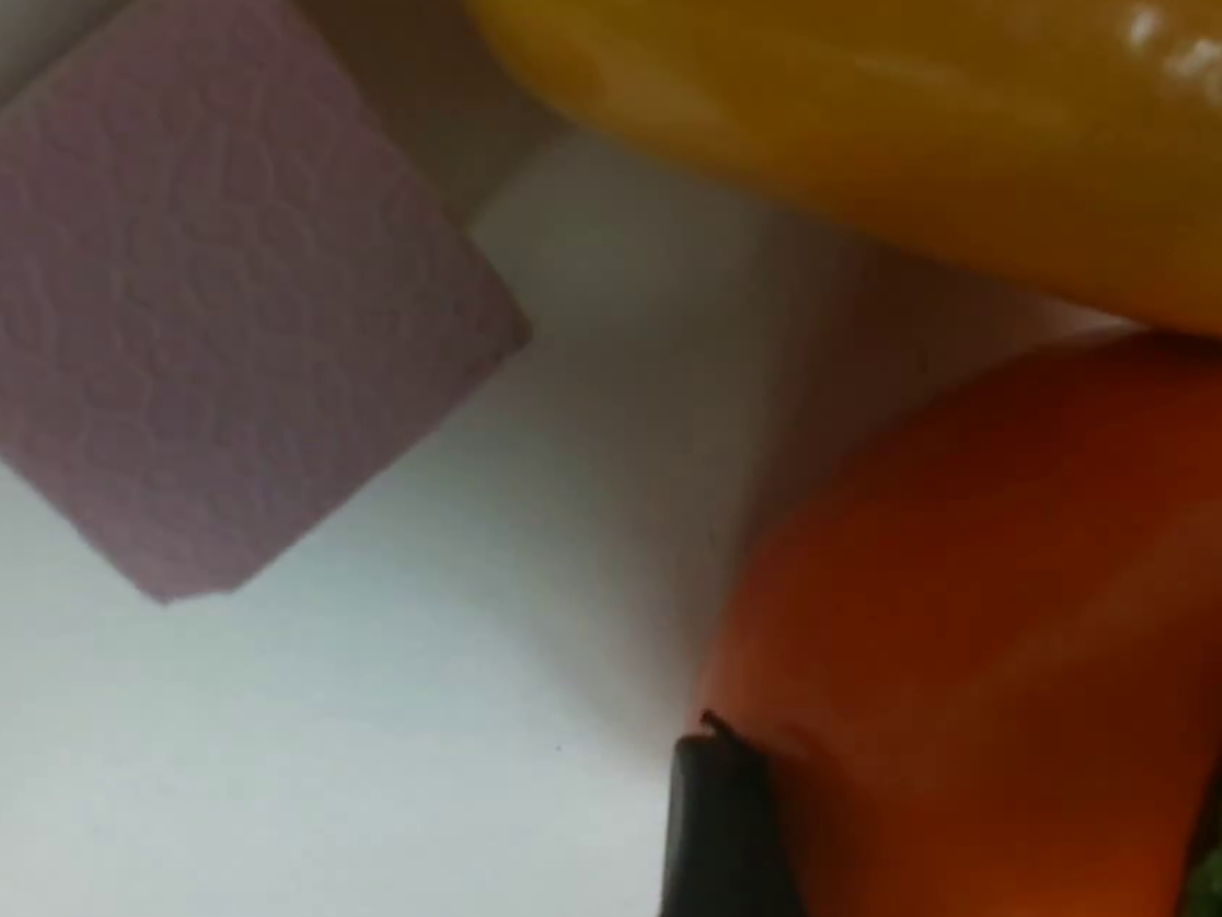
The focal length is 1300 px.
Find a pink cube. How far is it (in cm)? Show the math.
Location: (162, 302)
Edge pixels: (19, 96), (349, 498)
Span in the image = √((349 - 19)² + (498 - 96)²) = 520 px
Physical span ≈ 3.4 cm
Distance from the camera = focal length · physical span / span in the image = 1300 · 3.4 / 520 = 8.5 cm
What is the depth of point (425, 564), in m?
0.14
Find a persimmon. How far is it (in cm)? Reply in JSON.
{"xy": [1026, 545], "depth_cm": 10.3}
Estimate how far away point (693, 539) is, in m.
0.15
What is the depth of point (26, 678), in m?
0.13
